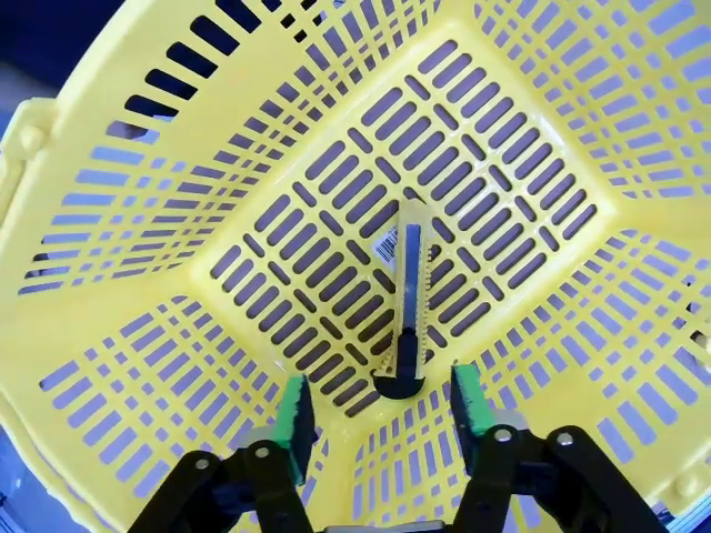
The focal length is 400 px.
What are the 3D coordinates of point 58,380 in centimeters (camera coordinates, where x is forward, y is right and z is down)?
(16.4, -15.4, 5.7)

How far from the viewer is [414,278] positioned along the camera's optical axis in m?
0.268

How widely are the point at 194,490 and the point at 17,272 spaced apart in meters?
0.130

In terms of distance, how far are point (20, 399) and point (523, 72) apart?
1.125 ft

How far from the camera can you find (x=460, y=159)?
0.840 ft

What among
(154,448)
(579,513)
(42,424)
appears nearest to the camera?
(579,513)

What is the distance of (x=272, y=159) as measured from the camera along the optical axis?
0.252 m

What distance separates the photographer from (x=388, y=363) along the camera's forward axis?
28.7cm

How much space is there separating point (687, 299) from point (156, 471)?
285 mm

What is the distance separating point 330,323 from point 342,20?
20.2 centimetres

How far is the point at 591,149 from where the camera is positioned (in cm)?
22.5

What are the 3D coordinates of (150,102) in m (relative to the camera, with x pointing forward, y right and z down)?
(0.126, -0.075, -0.062)

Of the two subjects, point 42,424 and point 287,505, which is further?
point 42,424

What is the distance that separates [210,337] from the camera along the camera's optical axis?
0.907 ft

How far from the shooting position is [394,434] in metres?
0.269

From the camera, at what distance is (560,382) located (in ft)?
0.620

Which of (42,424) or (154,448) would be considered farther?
(154,448)

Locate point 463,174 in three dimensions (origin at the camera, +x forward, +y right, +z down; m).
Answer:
(0.260, 0.074, -0.065)

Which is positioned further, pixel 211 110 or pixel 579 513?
pixel 211 110

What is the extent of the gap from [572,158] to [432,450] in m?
0.215

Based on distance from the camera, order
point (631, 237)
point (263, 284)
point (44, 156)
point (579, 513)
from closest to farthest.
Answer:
point (579, 513) → point (44, 156) → point (631, 237) → point (263, 284)

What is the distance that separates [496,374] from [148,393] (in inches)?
8.34

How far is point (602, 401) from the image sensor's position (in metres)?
0.156
